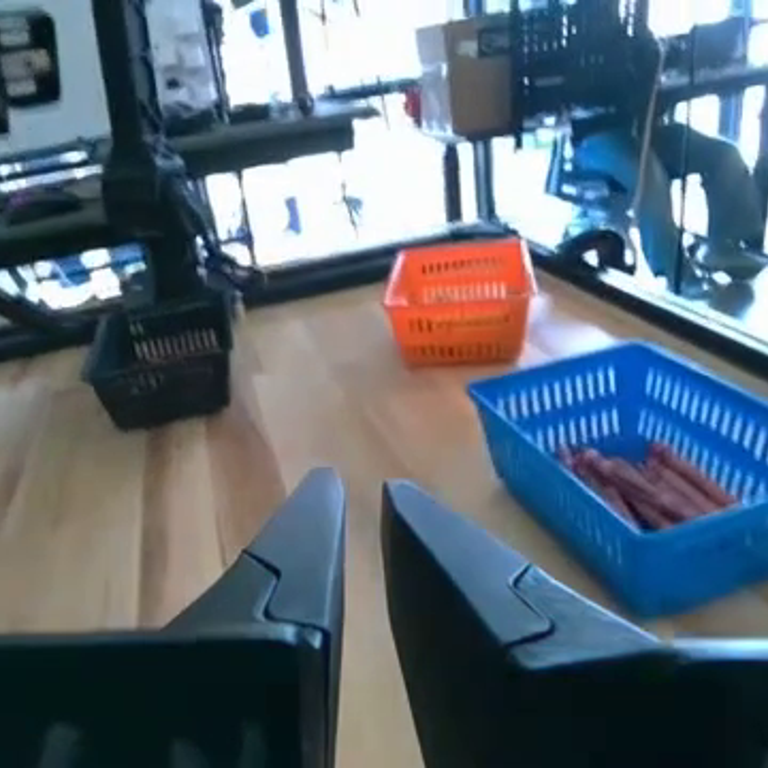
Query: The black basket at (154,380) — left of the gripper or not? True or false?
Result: True
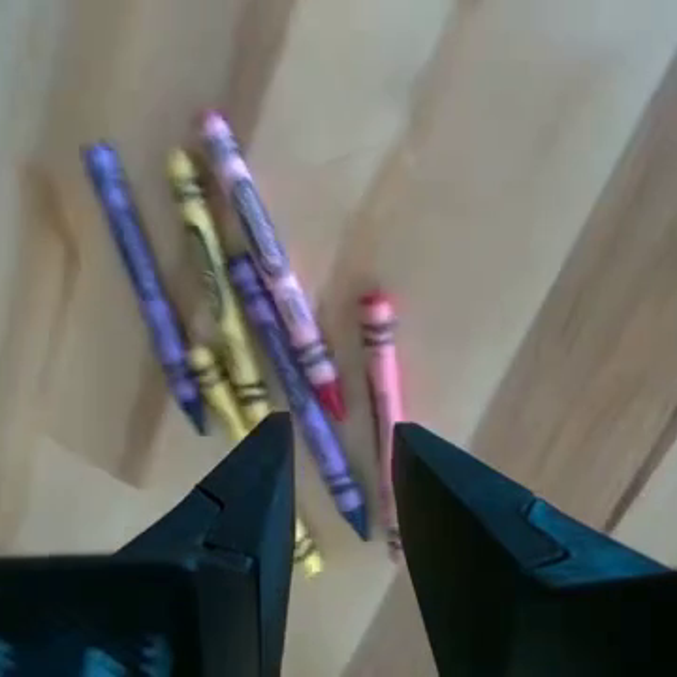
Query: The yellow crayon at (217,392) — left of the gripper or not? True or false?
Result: True
